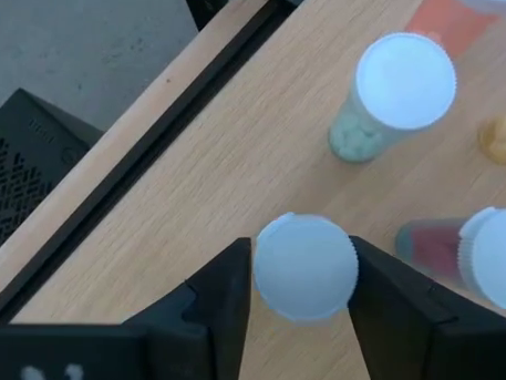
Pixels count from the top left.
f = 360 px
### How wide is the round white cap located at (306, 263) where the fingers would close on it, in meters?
0.024 meters.

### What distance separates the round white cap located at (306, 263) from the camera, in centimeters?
8.4 centimeters.

